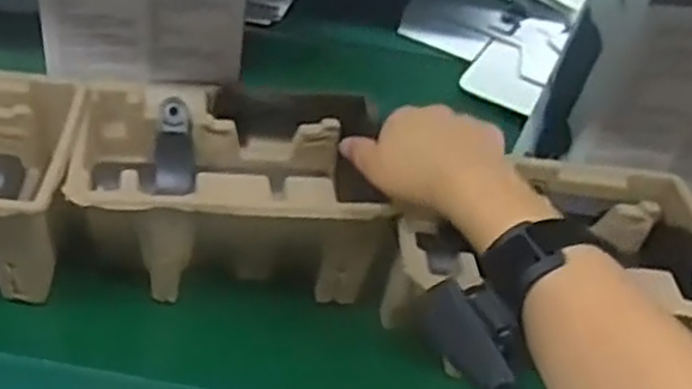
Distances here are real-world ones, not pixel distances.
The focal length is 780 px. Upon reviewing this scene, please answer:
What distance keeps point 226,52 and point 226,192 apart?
0.136 metres

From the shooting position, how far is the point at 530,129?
2.421 feet

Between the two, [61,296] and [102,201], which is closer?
[102,201]

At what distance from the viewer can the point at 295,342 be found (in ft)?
2.016

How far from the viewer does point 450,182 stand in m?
0.450

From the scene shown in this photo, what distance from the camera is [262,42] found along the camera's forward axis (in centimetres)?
85.0

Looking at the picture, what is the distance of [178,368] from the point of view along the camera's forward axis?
1.993 feet

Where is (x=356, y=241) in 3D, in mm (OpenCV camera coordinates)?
(5, 34, 562)

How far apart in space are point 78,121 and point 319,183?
174mm

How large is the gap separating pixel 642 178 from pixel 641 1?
129 millimetres

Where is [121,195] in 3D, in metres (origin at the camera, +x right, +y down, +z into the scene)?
(-0.146, 0.000, 0.489)

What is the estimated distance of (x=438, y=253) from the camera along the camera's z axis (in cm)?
53.2

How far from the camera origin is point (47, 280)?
53.3 cm

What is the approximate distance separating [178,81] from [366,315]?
23.1 centimetres

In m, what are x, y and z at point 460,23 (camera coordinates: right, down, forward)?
(0.130, -0.203, 1.011)

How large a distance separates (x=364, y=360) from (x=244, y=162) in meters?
0.181

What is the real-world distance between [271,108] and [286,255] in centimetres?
12.4

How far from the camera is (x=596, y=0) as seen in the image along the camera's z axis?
0.644 metres

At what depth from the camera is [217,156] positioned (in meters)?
0.584
